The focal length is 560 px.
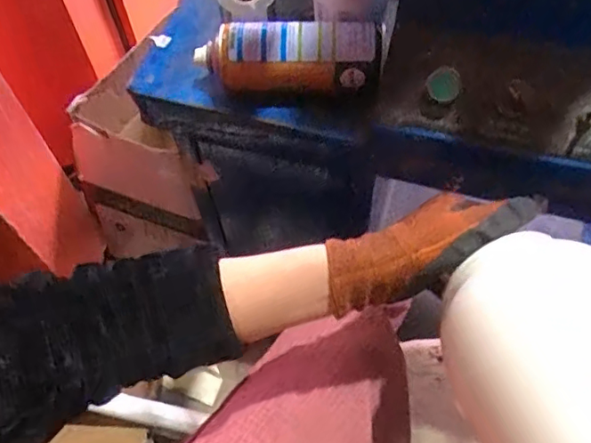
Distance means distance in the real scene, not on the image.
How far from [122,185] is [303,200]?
36.5 cm

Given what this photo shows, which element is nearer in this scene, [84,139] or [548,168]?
[548,168]

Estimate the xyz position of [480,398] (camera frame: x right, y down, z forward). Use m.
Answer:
(0.109, 0.104, 0.329)

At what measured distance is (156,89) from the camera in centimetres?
57.6

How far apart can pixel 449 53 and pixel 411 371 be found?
581 mm

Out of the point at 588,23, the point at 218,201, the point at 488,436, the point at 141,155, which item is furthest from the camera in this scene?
the point at 141,155

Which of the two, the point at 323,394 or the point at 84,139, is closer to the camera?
the point at 323,394

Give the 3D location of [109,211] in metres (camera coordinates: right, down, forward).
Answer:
(-0.328, -0.018, 0.983)

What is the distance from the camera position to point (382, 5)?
0.508m

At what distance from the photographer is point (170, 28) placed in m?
0.648

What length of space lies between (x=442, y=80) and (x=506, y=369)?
0.823ft

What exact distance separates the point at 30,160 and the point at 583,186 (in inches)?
29.85

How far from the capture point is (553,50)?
17.61 inches

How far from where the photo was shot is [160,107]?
1.884ft

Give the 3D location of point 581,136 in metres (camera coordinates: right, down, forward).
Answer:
(0.237, -0.071, 0.462)

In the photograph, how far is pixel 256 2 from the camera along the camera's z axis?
1.928 feet

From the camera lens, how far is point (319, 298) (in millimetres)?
360

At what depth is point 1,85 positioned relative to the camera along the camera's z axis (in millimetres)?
734

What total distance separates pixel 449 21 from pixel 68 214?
74.7 centimetres

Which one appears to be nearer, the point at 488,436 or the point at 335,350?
the point at 488,436

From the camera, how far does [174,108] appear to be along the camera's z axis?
1.871ft

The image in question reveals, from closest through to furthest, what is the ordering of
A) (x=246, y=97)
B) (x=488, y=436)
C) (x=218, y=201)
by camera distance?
1. (x=488, y=436)
2. (x=246, y=97)
3. (x=218, y=201)

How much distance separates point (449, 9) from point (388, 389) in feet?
1.094
